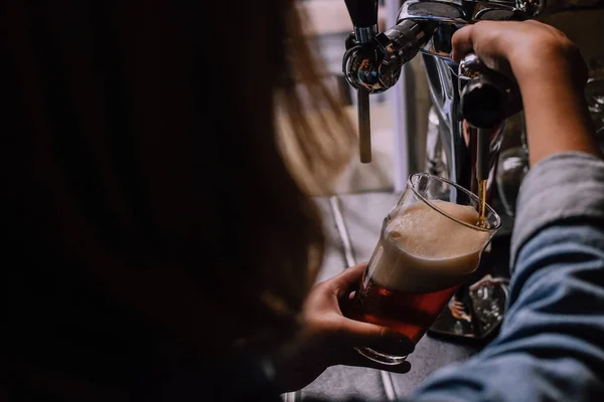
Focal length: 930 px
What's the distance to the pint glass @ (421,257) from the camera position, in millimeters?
Looks like 667 millimeters.
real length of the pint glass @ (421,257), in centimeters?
Maybe 14.2 centimeters.
